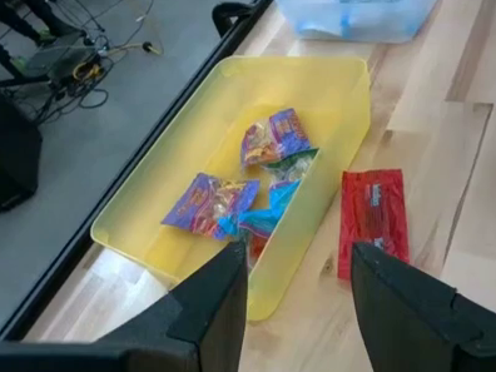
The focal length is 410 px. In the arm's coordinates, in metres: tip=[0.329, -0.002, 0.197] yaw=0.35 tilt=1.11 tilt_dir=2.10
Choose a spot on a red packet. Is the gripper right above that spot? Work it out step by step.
Red packet: pixel (372, 203)
Spot straight below the gripper: below the image
Offset right in the image ≈ 0.020 m
Offset up in the image ≈ 0.162 m
Image right, in the arm's axes = (cos(yaw), sin(yaw)) = (cos(0.35), sin(0.35)) = (0.939, 0.343)
Image up, in the arm's axes = (-sin(yaw), cos(yaw)) = (-0.343, 0.939)
Move = offset right · image right + offset up · image up = 0.020 · (0.939, 0.343) + 0.162 · (-0.343, 0.939) = (-0.037, 0.159) m
New position = tip + move = (0.329, -0.002) + (-0.037, 0.159) = (0.292, 0.157) m
Length of the move = √((-0.037)² + 0.159²) = 0.163 m
Lined up (within 0.02 m)? 0.163 ≥ 0.02, so no
